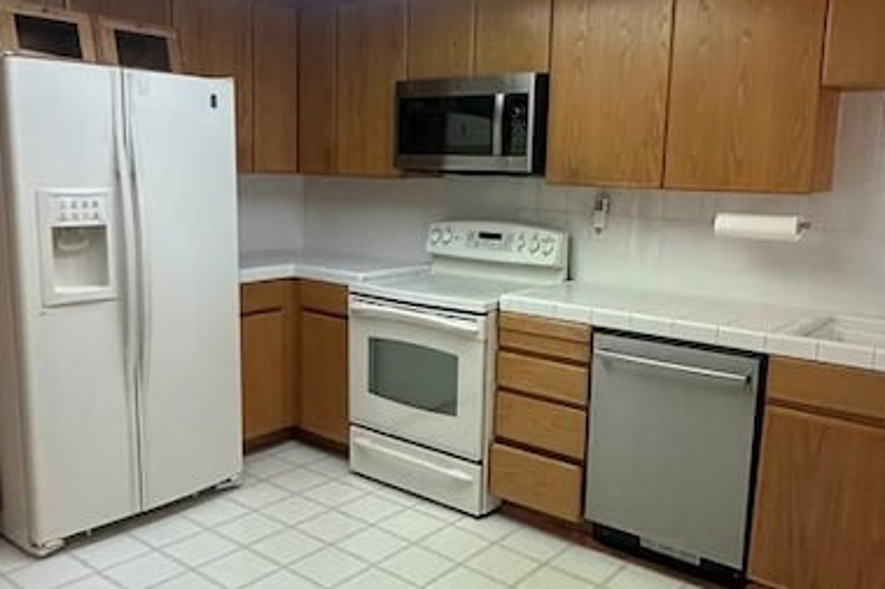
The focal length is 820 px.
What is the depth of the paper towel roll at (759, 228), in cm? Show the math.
Endpoints: (713, 226), (806, 230)
Real span ≈ 32.8 cm
Span in the image = √((806 - 713)² + (230 - 226)²) = 93 px
Depth = focal length · real span / span in the image = 820 · 32.8 / 93 = 289.2 cm
